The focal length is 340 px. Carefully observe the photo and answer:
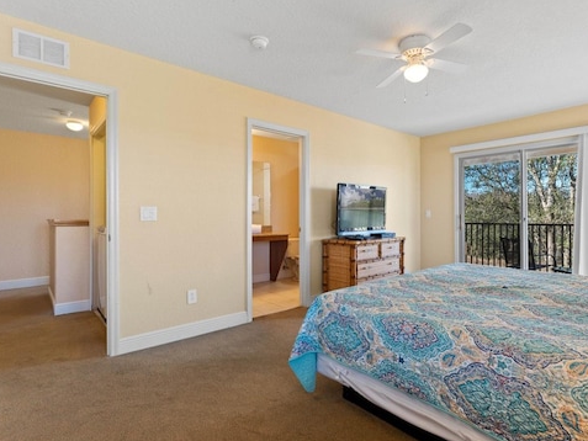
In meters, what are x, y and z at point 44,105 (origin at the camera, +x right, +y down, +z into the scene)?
(-2.85, -1.34, 4.28)

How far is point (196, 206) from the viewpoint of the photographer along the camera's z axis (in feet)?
11.0

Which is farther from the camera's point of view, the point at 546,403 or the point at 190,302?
the point at 190,302

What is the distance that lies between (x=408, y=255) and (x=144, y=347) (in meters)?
3.96

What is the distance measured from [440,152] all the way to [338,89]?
2613mm

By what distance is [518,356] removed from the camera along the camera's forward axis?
123 cm

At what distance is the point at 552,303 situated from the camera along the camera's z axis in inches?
69.2

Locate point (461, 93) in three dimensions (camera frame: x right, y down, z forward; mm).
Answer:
(1803, -1367, 3512)

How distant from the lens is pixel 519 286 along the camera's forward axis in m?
2.14

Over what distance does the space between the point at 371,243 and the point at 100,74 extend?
3.18m

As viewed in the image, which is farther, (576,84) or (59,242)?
(59,242)

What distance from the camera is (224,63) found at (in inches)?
121

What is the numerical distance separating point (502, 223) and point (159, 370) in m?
4.65

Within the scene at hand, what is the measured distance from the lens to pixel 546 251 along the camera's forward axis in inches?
174

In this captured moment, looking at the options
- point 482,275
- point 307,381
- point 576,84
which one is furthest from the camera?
point 576,84

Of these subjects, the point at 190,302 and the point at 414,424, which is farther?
the point at 190,302

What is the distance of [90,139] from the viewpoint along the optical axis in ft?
13.9

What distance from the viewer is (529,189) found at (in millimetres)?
4393

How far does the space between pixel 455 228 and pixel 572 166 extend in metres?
1.69

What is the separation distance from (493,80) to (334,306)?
110 inches

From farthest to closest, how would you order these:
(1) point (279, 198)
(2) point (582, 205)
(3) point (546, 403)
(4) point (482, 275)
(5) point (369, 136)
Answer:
(1) point (279, 198)
(5) point (369, 136)
(2) point (582, 205)
(4) point (482, 275)
(3) point (546, 403)

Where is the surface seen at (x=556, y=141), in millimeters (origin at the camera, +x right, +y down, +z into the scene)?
(3325, -1007, 4030)

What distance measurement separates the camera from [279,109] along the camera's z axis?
3.89 m
